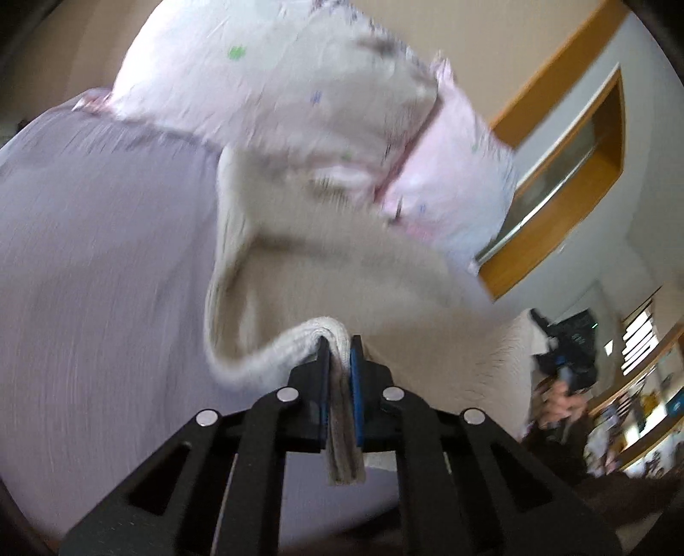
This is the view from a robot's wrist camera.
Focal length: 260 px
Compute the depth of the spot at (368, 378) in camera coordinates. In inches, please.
I'd say 3.5 in.
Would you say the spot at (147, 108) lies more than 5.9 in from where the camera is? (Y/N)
Y
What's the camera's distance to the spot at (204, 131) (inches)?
11.1 in, roughly.
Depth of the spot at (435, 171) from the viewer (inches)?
About 19.7 in.
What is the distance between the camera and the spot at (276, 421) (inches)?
Roughly 2.6 in from the viewpoint.
